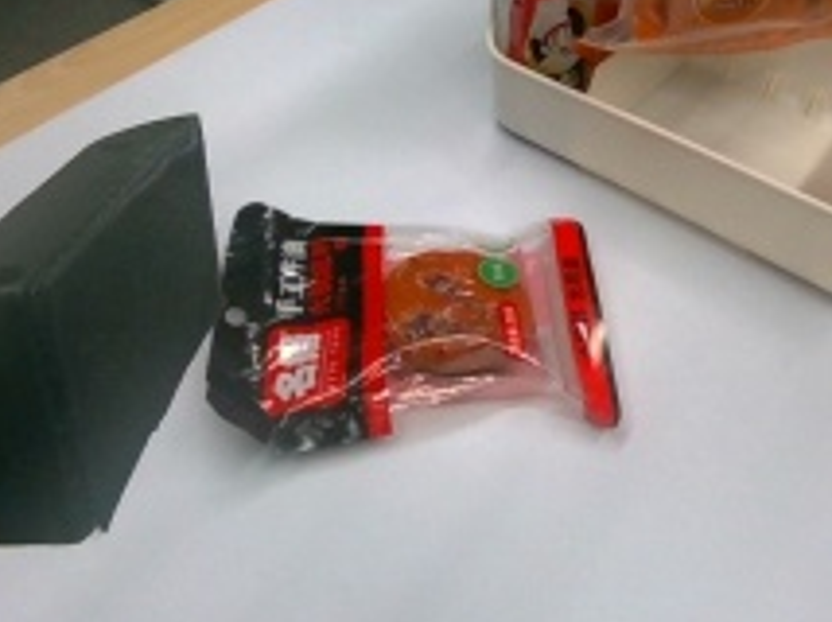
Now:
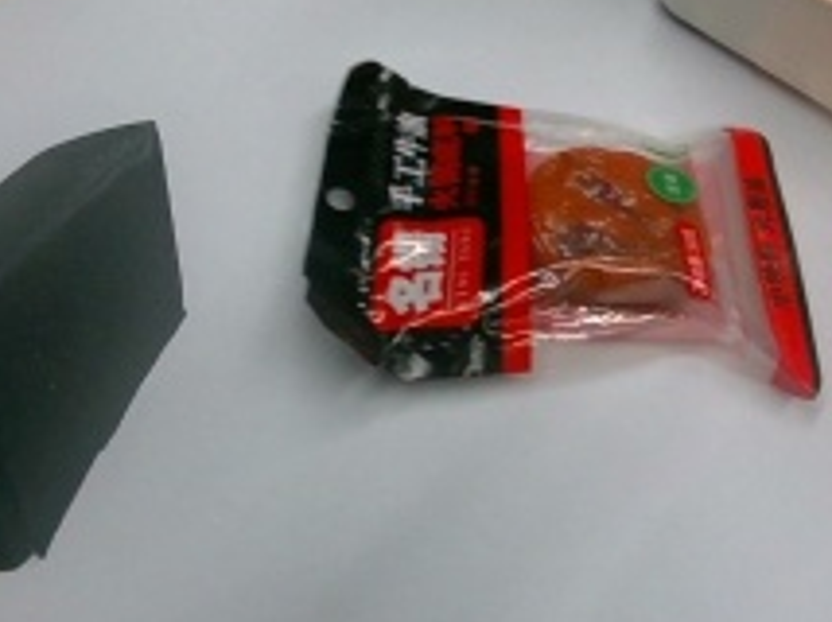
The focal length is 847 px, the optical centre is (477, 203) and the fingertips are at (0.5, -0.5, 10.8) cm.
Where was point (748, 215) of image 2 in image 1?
[565, 289]
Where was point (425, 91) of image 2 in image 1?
[305, 220]
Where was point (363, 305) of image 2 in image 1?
[255, 398]
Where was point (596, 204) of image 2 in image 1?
[437, 295]
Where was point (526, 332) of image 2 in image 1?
[385, 402]
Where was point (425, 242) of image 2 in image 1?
[304, 342]
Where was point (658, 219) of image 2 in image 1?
[486, 302]
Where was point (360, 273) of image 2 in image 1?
[252, 373]
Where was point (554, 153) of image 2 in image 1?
[404, 259]
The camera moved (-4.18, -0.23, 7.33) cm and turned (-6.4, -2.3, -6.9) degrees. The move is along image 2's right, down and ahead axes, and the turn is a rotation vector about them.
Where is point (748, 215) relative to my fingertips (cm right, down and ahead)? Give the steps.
Same point in image 1: (565, 289)
Lens distortion: small
Without the rotation = (565, 289) rotated by (6.4, 2.3, 6.9) degrees = (594, 206)
Shift in x = 594 − 748 = -154 px
Pixels from centre = 594 − 477 = 117 px
Depth = (focal length × move right − pixels from centre × move ahead) ÷ shift = (847 × (-4.18) − 117 × 7.33) ÷ (-154) = (-3540.46 − 857.61) ÷ (-154) = -4398.07 ÷ (-154) = 28.6 cm
Right of the camera = (x − centre x) × depth ÷ focal length = (748 − 477) × 28.6 ÷ 847 = 9.2 cm
Down from the camera = (y − centre y) × depth ÷ focal length = (215 − 203) × 28.6 ÷ 847 = 0.4 cm
Offset = (right, down, depth) − fingertips = (9.2, 0.4, 28.6) − (0.5, -0.5, 10.8) = (8.7, 0.9, 17.8) cm
Between the fingers? no
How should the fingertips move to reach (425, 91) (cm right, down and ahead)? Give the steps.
Same point in image 1: (305, 220)
Lens distortion: small
Without the rotation = (305, 220) rotated by (6.4, 2.3, 6.9) degrees = (344, 107)
Shift in x = 344 − 425 = -81 px
Pixels from centre = 344 − 477 = -133 px
Depth = (focal length × move right − pixels from centre × move ahead) ÷ shift = (847 × (-4.18) − (-133) × 7.33) ÷ (-81) = (-3540.46 − (-974.89)) ÷ (-81) = -2565.57 ÷ (-81) = 31.7 cm
Right of the camera = (x − centre x) × depth ÷ focal length = (425 − 477) × 31.7 ÷ 847 = -1.9 cm
Down from the camera = (y − centre y) × depth ÷ focal length = (91 − 203) × 31.7 ÷ 847 = -4.2 cm
Offset = (right, down, depth) − fingertips = (-1.9, -4.2, 31.7) − (0.5, -0.5, 10.8) = (-2.4, -3.7, 20.9) cm
Between the fingers? no
